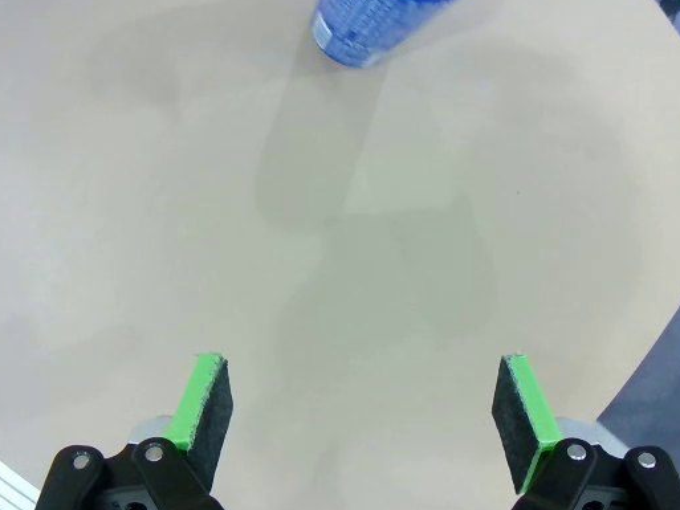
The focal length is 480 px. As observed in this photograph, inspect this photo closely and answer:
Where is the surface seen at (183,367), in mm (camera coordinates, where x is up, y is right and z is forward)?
(-70, -99, 284)

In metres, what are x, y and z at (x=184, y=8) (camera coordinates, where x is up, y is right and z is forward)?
(0.142, -0.092, 0.243)

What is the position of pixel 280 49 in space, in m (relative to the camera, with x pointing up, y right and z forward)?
(0.117, -0.035, 0.256)

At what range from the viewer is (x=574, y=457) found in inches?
3.31

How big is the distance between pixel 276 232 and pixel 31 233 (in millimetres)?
157

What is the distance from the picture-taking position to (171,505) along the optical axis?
75 mm

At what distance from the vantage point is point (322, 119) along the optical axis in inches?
10.55

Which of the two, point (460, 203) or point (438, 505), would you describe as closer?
point (460, 203)

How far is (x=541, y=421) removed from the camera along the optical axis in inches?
3.86

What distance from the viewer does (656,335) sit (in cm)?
33.5

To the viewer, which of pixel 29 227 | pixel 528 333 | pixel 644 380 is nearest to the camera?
pixel 29 227

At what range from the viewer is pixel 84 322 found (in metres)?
0.270

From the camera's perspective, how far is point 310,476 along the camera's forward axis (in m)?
0.312

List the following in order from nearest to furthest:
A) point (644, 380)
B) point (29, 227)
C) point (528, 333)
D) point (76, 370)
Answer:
point (29, 227) < point (76, 370) < point (528, 333) < point (644, 380)

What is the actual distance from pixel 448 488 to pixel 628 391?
4.656 feet

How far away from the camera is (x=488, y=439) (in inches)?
12.88

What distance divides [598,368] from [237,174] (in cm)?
30.2

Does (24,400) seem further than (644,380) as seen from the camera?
No

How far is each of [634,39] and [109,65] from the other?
0.361m

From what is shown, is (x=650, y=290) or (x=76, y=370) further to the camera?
(x=650, y=290)

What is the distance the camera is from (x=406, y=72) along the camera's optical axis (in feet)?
0.881

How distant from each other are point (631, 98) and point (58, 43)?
39.0 centimetres

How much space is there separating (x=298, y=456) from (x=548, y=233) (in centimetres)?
22.8
